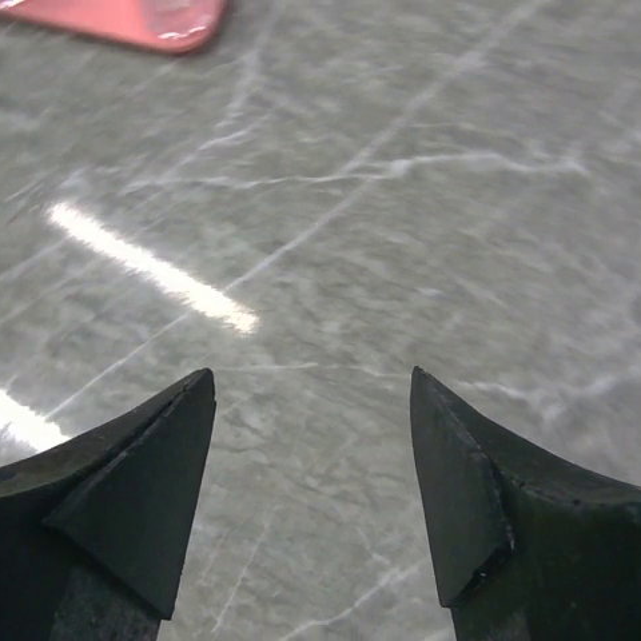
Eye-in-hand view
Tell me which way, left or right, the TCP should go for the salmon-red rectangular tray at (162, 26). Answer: Pretty sure it's left.
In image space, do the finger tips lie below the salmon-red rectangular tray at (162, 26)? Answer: Yes.
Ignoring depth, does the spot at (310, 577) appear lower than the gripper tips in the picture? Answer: Yes.
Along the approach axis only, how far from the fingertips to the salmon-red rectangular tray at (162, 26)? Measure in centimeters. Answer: 37.8 cm ahead.
